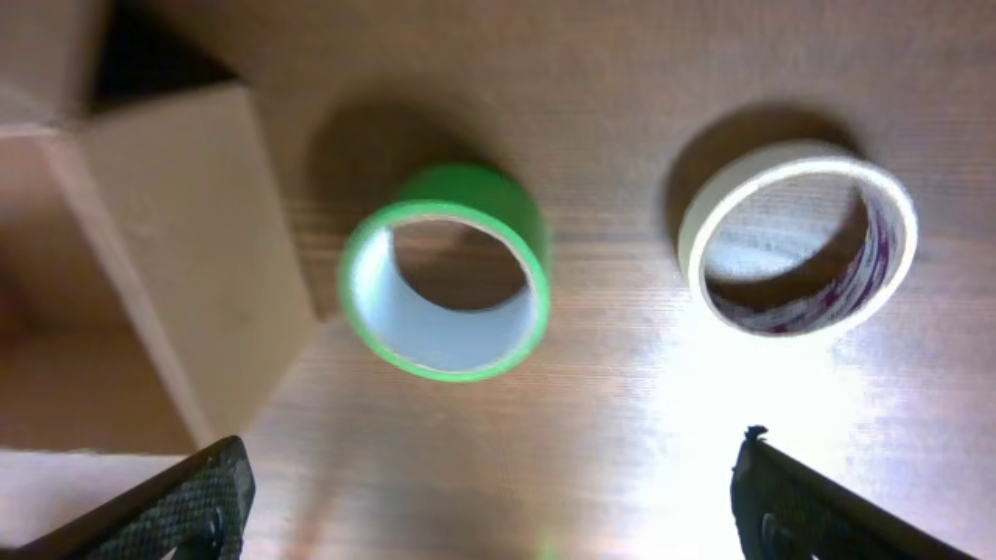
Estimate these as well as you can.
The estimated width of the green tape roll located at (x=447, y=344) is 87 mm.
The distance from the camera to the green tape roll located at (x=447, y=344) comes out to 249 mm.
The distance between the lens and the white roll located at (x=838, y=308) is 232 mm.
